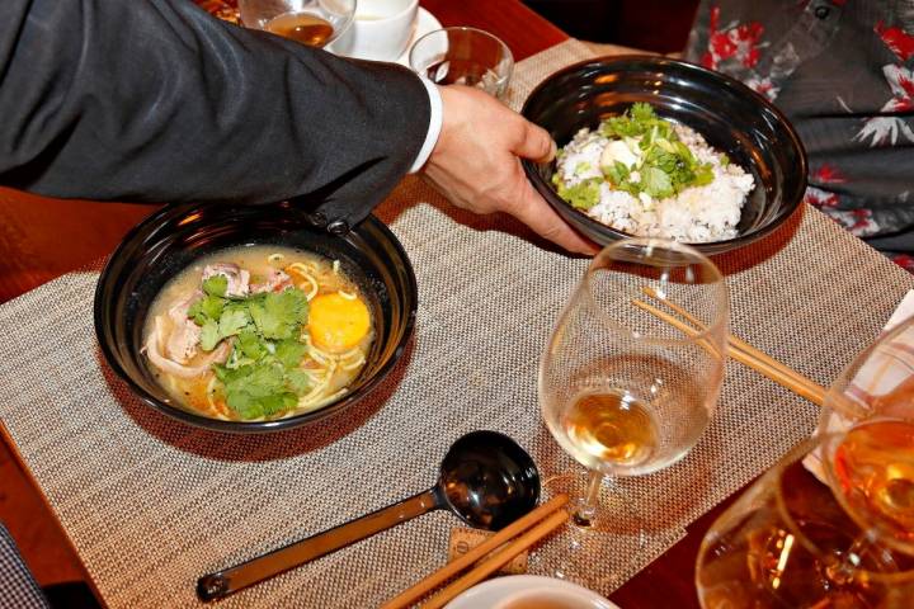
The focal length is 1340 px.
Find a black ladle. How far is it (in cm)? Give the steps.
Position in the image: (458, 490)
Edges: (197, 591), (532, 462)
Size in the image = √((532 - 197)² + (591 - 462)²) = 359 px
Real size ≈ 19.7 cm
Distance from the camera = focal length × real size / size in the image = 1340 × 19.7 / 359 = 73.5 cm
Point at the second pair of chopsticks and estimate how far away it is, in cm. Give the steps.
Position in the image: (739, 352)
Edges: (632, 301), (823, 397)
Size in the image = √((823 - 632)² + (397 - 301)²) = 214 px
Real size ≈ 12.2 cm
Distance from the camera = focal length × real size / size in the image = 1340 × 12.2 / 214 = 76.4 cm
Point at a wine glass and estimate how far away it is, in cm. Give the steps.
Position in the image: (632, 366)
Edges: (582, 525), (673, 244)
Size in the image = √((673 - 582)² + (525 - 244)²) = 295 px
Real size ≈ 15.0 cm
Distance from the camera = focal length × real size / size in the image = 1340 × 15.0 / 295 = 68.1 cm
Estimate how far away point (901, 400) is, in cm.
61.3
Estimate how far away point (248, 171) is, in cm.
75.8
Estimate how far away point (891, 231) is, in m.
1.000
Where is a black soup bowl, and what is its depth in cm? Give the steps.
Position in the image: (241, 230)
Edges: (97, 293), (414, 286)
Size in the image = √((414 - 97)² + (293 - 286)²) = 317 px
Real size ≈ 18.5 cm
Distance from the camera = focal length × real size / size in the image = 1340 × 18.5 / 317 = 78.2 cm
